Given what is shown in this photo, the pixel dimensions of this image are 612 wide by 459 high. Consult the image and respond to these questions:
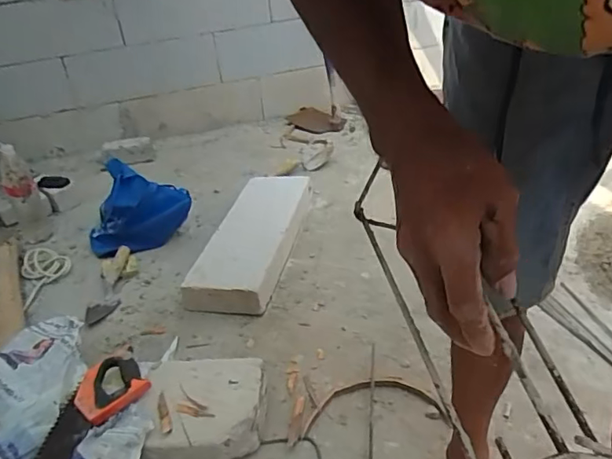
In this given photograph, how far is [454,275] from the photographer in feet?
1.001

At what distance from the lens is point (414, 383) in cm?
103.1

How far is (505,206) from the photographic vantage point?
313mm

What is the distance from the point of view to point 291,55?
2405 millimetres

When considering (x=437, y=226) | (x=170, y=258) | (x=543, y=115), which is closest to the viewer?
(x=437, y=226)

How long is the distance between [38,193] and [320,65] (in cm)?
131.9

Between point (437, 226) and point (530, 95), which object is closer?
point (437, 226)

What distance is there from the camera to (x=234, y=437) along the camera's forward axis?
862 millimetres

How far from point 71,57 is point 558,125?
2.197 meters

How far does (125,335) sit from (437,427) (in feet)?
2.451

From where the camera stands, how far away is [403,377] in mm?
1045

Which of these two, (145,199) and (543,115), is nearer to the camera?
(543,115)

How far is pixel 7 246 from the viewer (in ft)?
5.119

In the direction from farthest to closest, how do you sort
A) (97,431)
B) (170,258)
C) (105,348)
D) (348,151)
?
(348,151) > (170,258) > (105,348) > (97,431)

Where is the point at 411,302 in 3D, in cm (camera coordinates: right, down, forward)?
(24.8, 17.8, 122.5)

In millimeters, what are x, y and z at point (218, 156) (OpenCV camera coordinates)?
(-394, -320, 2335)

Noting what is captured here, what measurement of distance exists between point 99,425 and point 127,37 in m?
1.846

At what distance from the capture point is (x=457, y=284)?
0.305m

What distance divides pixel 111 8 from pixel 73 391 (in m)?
1.778

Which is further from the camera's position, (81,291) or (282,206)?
(282,206)

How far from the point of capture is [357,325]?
1192 mm

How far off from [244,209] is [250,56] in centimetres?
110.3

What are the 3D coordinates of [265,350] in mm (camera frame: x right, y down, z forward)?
(-93, 274, 1142)
